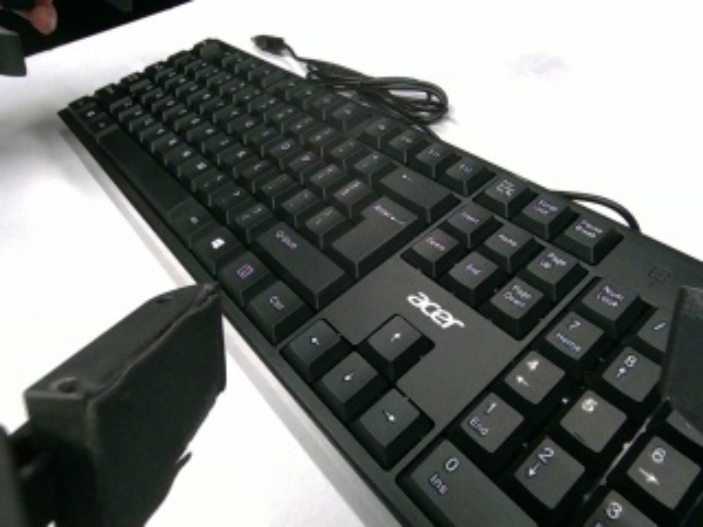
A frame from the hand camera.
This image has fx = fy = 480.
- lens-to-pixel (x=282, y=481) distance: 5.8 inches
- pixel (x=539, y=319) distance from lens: 5.9 inches
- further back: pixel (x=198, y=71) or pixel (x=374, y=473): pixel (x=198, y=71)
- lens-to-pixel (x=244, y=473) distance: 6.0 inches
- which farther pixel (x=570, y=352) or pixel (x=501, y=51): pixel (x=501, y=51)
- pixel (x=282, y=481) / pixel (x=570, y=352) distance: 3.7 inches
